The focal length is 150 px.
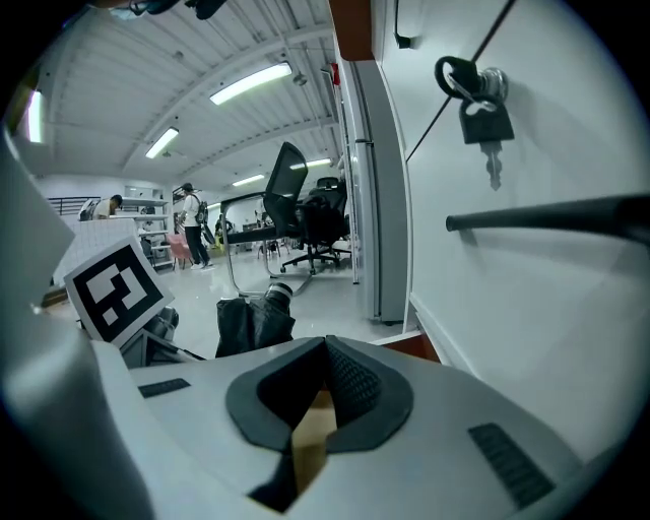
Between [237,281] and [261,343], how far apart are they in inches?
56.59

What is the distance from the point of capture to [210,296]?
99.9cm

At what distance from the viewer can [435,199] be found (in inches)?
4.48

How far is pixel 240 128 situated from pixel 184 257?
2973mm

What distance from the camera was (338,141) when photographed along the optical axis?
10.914 feet

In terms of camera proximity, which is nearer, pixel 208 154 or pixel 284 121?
pixel 284 121

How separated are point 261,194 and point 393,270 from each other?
0.79m

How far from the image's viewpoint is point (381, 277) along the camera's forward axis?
19.86 inches

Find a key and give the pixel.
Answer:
[485, 111]

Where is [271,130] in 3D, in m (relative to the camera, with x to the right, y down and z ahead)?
(-1.192, -2.913, 2.715)

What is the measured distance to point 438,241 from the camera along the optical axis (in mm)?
118

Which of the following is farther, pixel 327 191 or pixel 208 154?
pixel 208 154

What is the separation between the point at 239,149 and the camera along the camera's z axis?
293.9cm

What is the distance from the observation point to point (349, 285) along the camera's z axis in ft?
3.46

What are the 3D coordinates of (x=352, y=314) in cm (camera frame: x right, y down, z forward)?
(12.6, 24.4, 67.0)

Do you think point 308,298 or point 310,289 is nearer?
point 308,298

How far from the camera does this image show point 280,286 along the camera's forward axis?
0.720 feet

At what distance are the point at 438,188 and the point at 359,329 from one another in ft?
1.80
